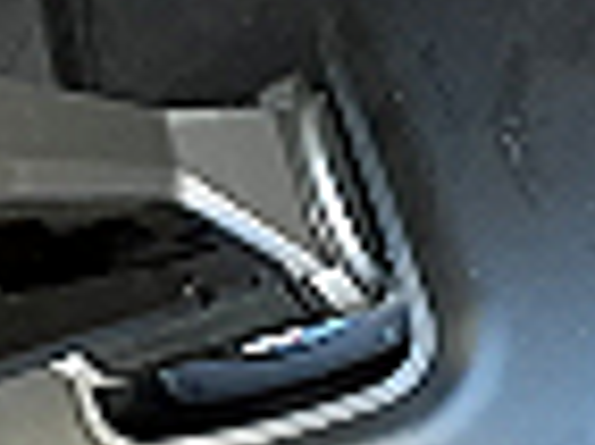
Q: Is point 548,188 farther from the camera than point 255,138, or is it the other way around?
A: point 548,188
Q: Which one's nearer, point 582,163 or point 113,62?
A: point 582,163
Q: Is point 565,424 less than 20 centimeters from the camera? True or false?
A: false
Q: What's the camera's distance to point 448,356 (centimeters)? No need to be exact.
A: roughly 40 centimeters
Q: i need the depth for point 582,239
In centimeters, please. No need to be exact.
A: roughly 38 centimeters
Q: Distance, point 113,62 to point 565,424 (centimeters)? No need to be exact.
A: roughly 37 centimeters
